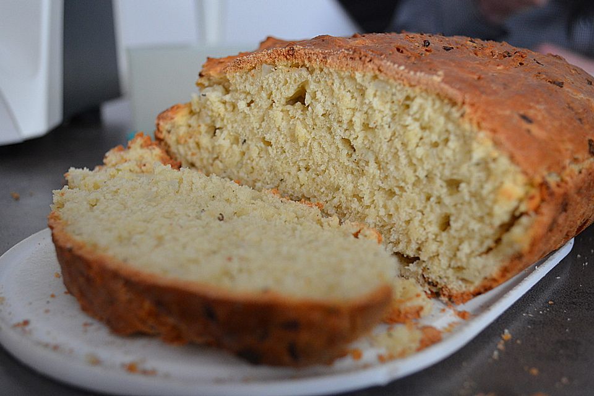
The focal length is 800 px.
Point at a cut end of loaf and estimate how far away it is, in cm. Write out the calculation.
Location: (366, 164)
Endpoints: (196, 96), (527, 232)
Size in the image = √((527 - 196)² + (232 - 96)²) = 358 px
Physical size ≈ 11.5 cm
Distance from the camera = focal length × physical size / size in the image = 800 × 11.5 / 358 = 25.7 cm
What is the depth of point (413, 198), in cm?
24.7
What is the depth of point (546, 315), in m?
0.242
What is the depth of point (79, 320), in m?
0.218
